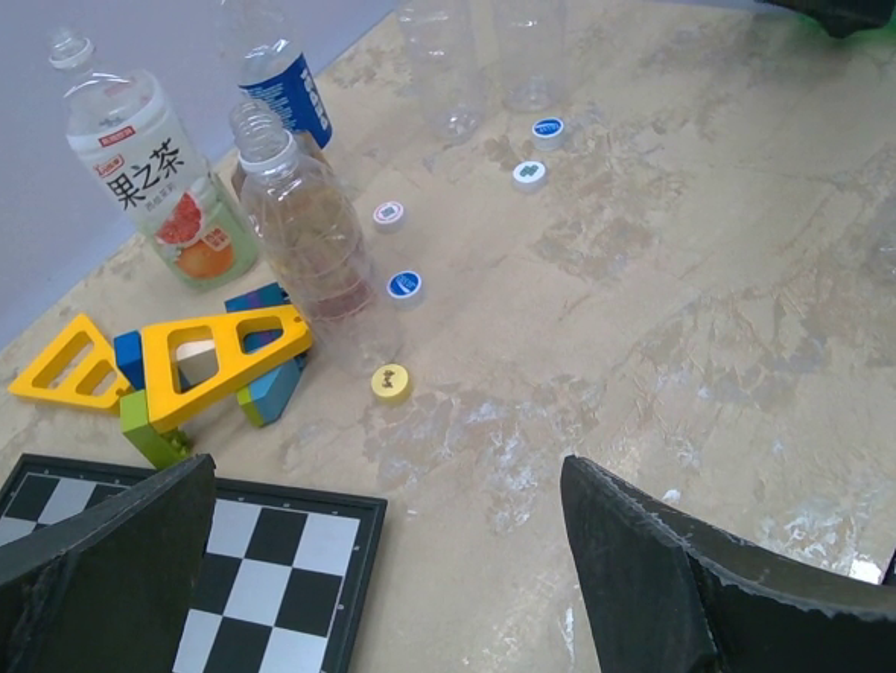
### Does nudging the bottle located at <127, 136> on its right side, as the camera sees it, move it closer or farther, relative to the yellow cap located at <390, 381>?
Farther

### To separate the white cap located at <528, 175> from the gripper, is it good advice to move the white cap located at <528, 175> toward the camera image's left?
No

### Compared with the spot now at the image centre, does the bottle located at <127, 136> slip out of the picture later or earlier when the camera turns right?
Earlier

### Should a gripper that must stay clear of the white cap located at <528, 175> avoid moving right from the yellow cap located at <390, 381>, as seen by the camera?
Yes

### Suppose the chessboard located at <279, 597> and a cup placed at the exact middle of the image trade positions. Which way does the cup travel, right or left?
Left

